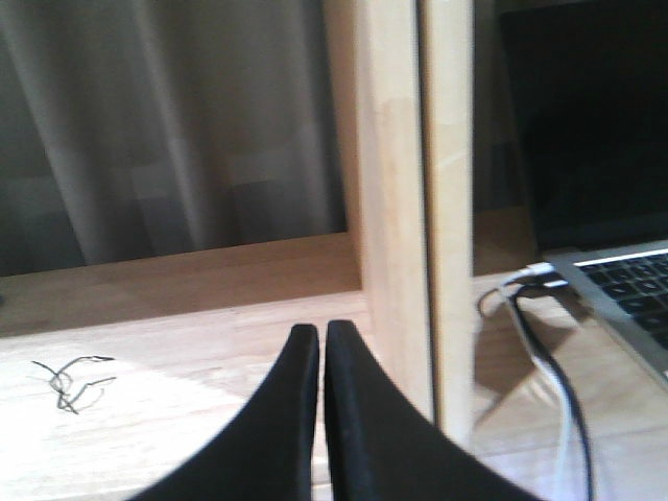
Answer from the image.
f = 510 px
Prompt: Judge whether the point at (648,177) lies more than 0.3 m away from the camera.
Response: Yep

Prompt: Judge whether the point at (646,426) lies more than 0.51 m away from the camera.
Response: Nope

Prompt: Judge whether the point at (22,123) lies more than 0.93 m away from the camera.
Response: Nope

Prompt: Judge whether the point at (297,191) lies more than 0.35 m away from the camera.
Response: Yep

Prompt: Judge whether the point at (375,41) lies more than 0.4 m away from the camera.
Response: Nope

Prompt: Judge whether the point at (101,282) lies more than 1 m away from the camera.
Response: Nope

